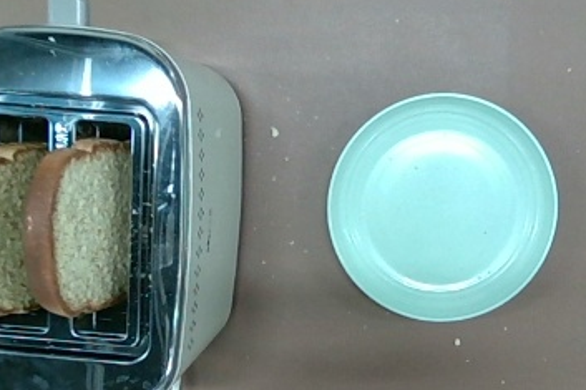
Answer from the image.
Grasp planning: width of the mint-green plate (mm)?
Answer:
roughly 198 millimeters
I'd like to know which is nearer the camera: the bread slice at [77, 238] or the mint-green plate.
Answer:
Looks like the bread slice.
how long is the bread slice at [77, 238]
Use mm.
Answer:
104 millimeters or so.
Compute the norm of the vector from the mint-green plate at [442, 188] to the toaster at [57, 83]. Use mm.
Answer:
Looks like 318 millimeters.
